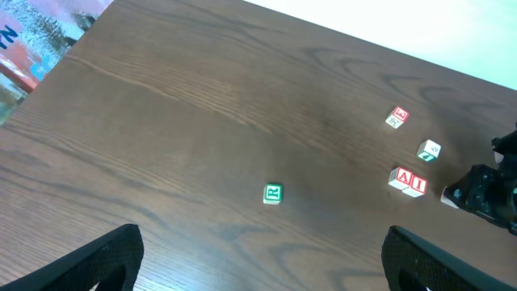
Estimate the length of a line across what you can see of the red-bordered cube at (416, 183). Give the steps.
Real size ≈ 3.9 cm
Edges: (412, 196), (419, 177)
Size in pixels = √((419 - 412)² + (196 - 177)²) = 20 px
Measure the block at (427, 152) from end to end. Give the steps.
Real size ≈ 4.3 cm
Edges: (424, 160), (433, 141)
Size in pixels = √((433 - 424)² + (160 - 141)²) = 21 px
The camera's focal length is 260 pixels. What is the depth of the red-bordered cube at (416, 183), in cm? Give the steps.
Distance from the camera = focal length × real size / size in pixels = 260 × 3.9 / 20 = 50.7 cm
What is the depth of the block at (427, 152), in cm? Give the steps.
Distance from the camera = focal length × real size / size in pixels = 260 × 4.3 / 21 = 53.2 cm
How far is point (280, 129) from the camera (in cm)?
55.8
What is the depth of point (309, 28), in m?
0.680
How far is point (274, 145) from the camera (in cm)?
54.3
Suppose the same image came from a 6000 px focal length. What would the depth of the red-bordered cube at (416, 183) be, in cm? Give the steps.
Distance from the camera = focal length × real size / size in pixels = 6000 × 3.9 / 20 = 1170.0 cm
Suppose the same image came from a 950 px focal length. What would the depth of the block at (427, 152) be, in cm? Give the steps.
Distance from the camera = focal length × real size / size in pixels = 950 × 4.3 / 21 = 194.5 cm
